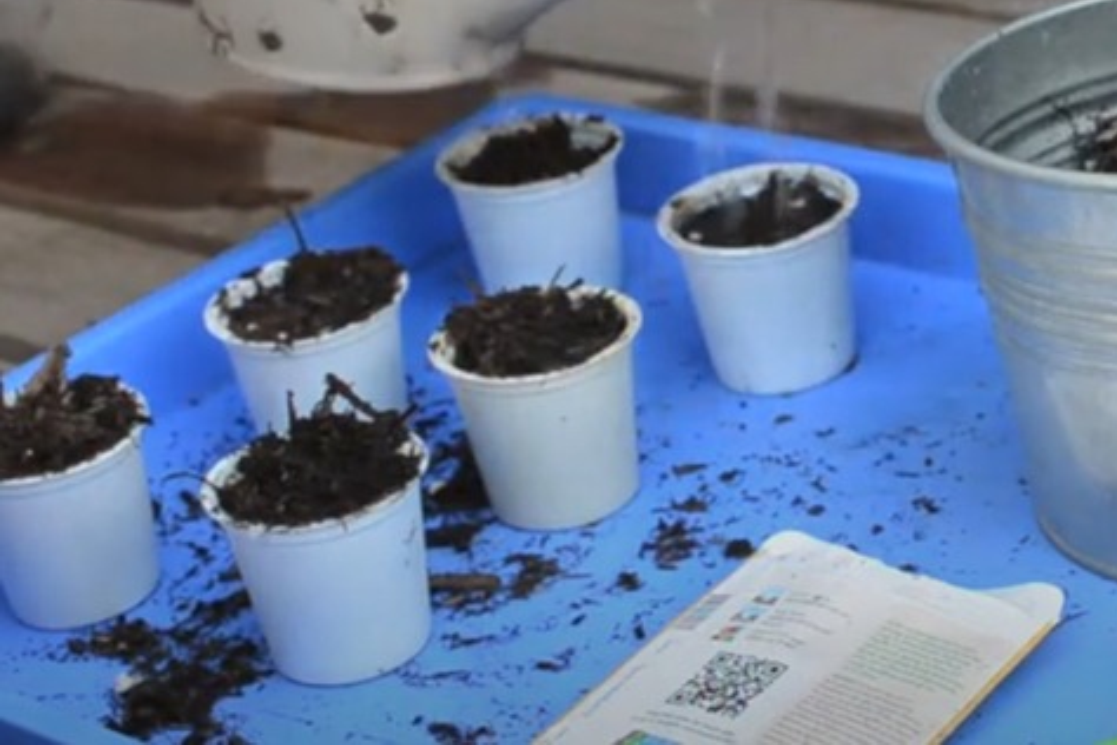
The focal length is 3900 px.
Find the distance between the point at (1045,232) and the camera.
87.6 cm

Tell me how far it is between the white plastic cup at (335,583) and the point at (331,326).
11.7 cm

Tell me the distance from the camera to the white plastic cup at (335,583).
89.9 cm

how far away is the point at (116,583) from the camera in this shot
94.3 cm

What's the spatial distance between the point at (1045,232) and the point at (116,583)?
24.7 cm

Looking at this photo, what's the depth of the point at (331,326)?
99.9 cm

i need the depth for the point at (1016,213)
88.0 cm

